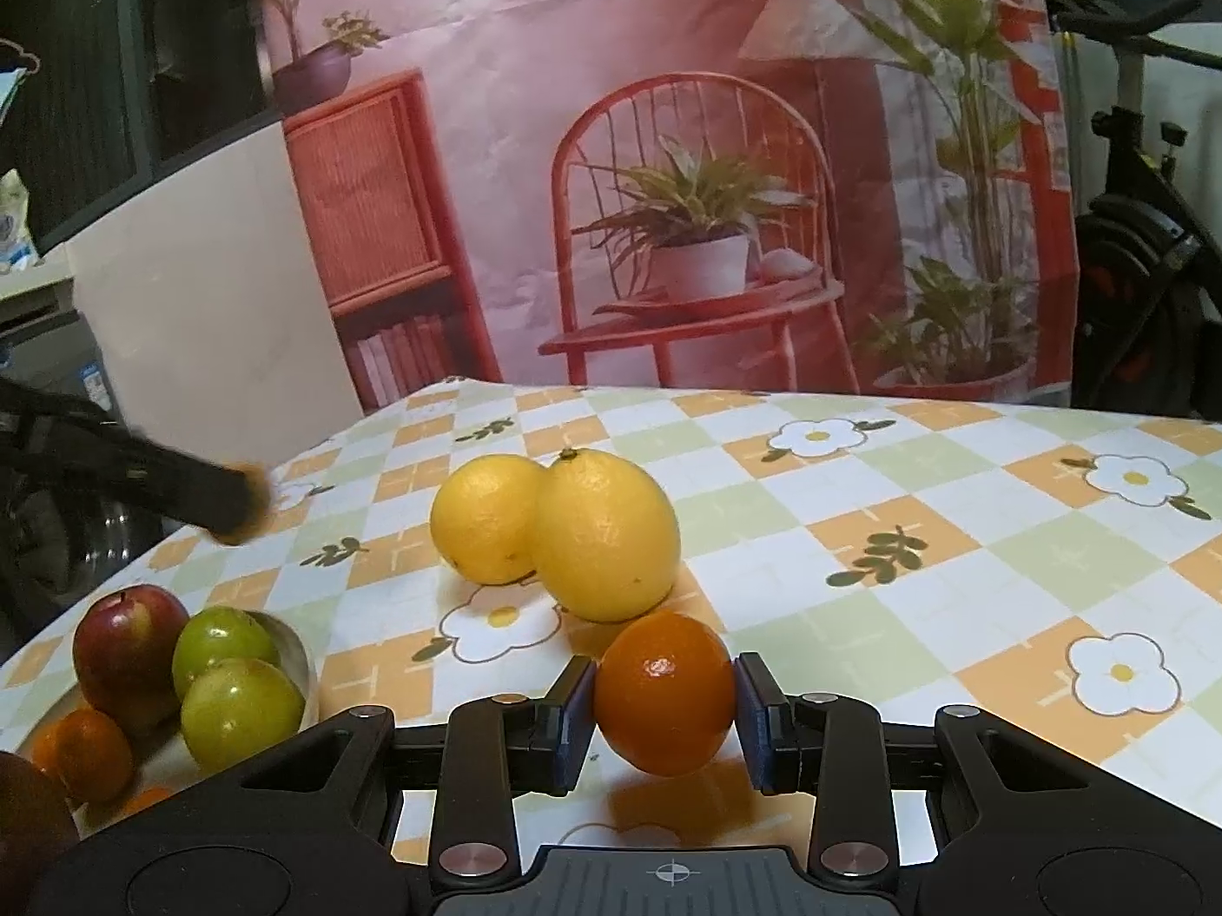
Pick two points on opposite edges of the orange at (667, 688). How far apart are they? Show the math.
Physical size ~ 3.5 cm
Edge pixels: (634, 766), (697, 620)
Apparent size = sqrt((697 - 634)**2 + (766 - 620)**2) = 159 px
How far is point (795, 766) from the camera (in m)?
0.10
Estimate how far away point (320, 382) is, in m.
1.07
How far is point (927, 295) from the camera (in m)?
0.93
